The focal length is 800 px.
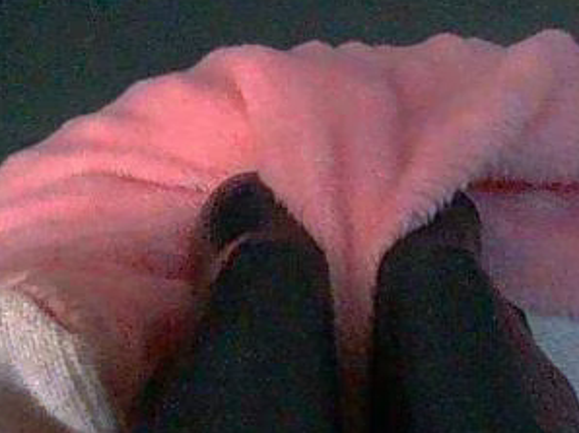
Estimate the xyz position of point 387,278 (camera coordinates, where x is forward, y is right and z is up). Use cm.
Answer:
(7.5, 0.9, -0.6)

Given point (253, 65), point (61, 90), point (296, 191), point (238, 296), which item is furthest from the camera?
point (61, 90)

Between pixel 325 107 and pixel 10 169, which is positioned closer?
pixel 325 107

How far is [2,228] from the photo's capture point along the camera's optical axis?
107 mm

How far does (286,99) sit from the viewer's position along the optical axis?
4.23 inches

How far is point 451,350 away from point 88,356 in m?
0.030

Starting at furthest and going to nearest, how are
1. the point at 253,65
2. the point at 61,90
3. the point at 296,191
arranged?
the point at 61,90
the point at 253,65
the point at 296,191

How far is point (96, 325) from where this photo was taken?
68 mm

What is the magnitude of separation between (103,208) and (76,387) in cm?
4.6

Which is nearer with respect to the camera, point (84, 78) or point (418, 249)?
point (418, 249)

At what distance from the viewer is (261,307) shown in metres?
0.067

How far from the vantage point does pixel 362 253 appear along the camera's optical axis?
0.082 meters

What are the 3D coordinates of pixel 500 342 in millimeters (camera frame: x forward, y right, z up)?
(66, 17, -10)

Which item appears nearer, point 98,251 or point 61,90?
point 98,251

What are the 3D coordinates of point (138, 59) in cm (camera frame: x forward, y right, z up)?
(50.9, -9.8, 10.2)

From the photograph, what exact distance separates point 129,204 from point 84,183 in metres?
0.011

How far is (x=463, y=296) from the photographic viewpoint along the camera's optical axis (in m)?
0.070

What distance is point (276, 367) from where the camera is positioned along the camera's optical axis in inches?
2.46

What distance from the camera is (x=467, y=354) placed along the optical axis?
0.064 metres

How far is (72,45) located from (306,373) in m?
0.500

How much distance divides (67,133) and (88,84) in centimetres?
37.5

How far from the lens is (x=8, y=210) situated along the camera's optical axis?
11.2 cm

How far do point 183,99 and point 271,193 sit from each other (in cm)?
3.5
